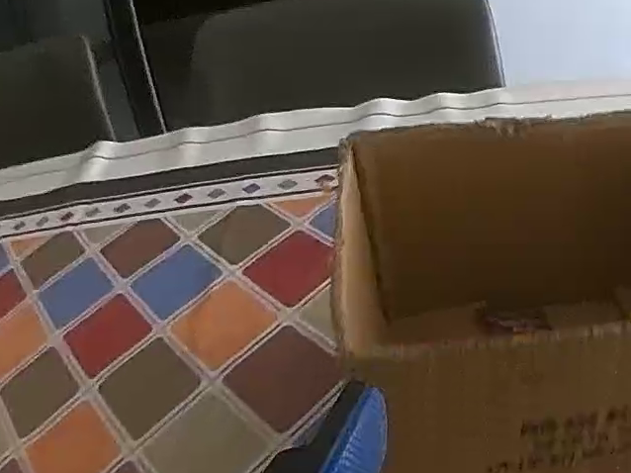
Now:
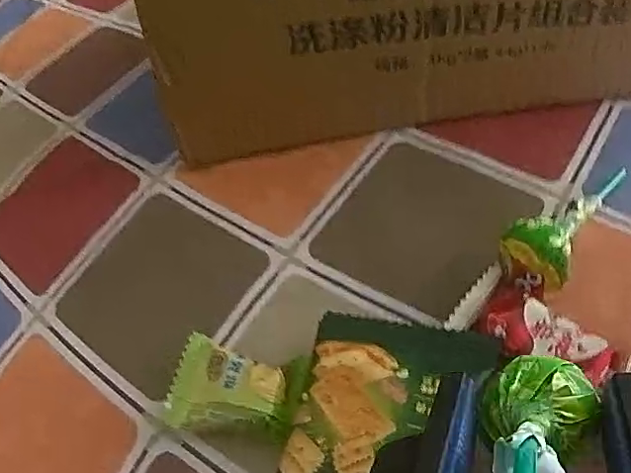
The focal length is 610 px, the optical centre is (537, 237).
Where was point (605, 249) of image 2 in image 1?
out of view
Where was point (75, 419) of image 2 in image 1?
out of view
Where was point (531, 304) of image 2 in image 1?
out of view
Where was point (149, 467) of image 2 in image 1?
out of view
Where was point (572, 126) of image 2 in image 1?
out of view
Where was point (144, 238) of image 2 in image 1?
out of view
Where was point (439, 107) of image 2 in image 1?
out of view
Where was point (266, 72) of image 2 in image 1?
out of view
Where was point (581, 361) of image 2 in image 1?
out of view
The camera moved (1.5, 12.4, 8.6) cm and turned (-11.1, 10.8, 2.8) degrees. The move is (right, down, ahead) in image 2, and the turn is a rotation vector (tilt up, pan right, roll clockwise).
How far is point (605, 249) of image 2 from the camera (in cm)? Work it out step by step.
Match in image 1: out of view, so can't triangulate
Estimated depth ~ 22.1 cm
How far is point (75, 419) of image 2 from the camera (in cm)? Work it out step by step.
Match in image 1: out of view, so can't triangulate
Estimated depth ~ 14.7 cm
